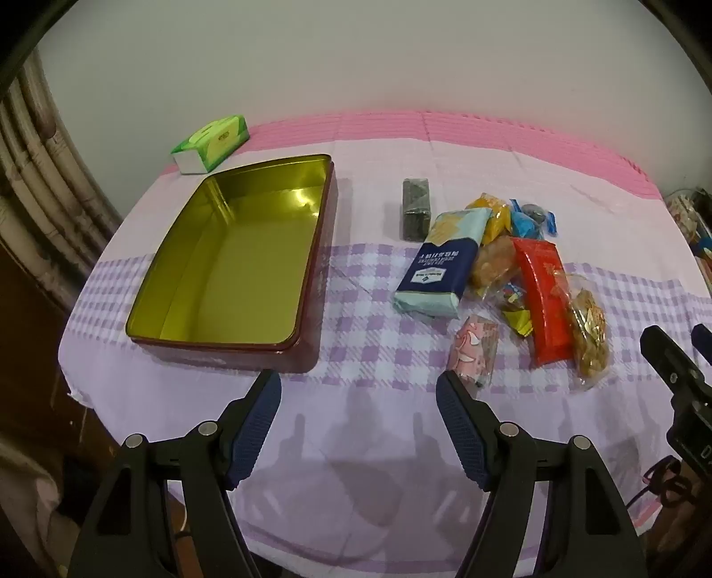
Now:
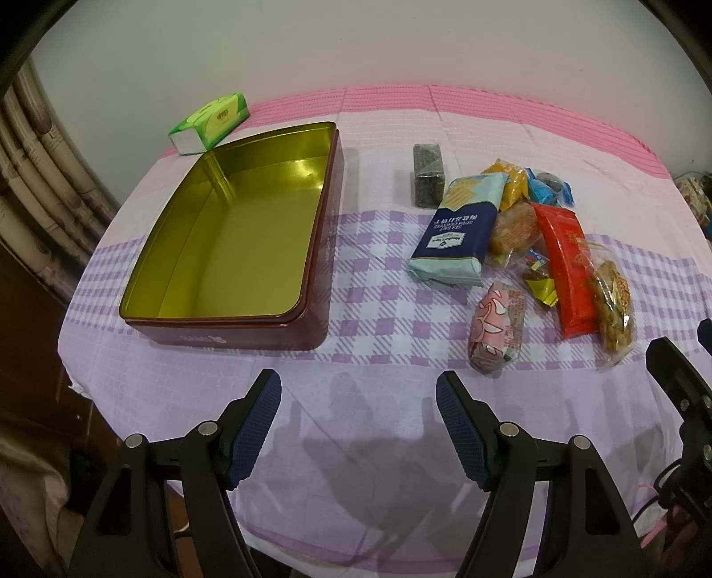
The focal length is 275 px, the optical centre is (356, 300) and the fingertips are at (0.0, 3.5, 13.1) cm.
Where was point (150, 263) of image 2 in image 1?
[154, 283]
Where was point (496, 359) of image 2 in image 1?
[469, 385]
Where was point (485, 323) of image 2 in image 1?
[460, 353]
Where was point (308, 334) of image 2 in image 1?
[301, 359]
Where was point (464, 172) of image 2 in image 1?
[450, 206]
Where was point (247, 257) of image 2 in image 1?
[245, 282]
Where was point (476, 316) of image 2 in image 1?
[454, 346]
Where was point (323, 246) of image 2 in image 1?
[316, 276]
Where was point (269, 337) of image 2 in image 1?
[266, 361]
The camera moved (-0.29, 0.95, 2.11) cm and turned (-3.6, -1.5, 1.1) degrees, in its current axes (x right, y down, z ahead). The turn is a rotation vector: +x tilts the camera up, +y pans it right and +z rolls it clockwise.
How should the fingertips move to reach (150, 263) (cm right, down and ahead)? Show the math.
In image 1: (154, 283)
Lens distortion: too large to triangulate
Depth ≈ 20.8 cm
Right of the camera ≈ -19.8 cm
Down from the camera ≈ -3.6 cm
From the fingertips = (right, down, depth) − fingertips = (-19.8, -3.6, 20.8) − (0.0, 3.5, 13.1) = (-19.8, -7.1, 7.7) cm
Between the fingers? no
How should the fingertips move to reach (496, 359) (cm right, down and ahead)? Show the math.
In image 1: (469, 385)
Lens distortion: too large to triangulate
Depth ≈ 15.1 cm
Right of the camera ≈ 8.6 cm
Down from the camera ≈ 3.6 cm
From the fingertips = (right, down, depth) − fingertips = (8.6, 3.6, 15.1) − (0.0, 3.5, 13.1) = (8.6, 0.1, 2.0) cm
Between the fingers? no
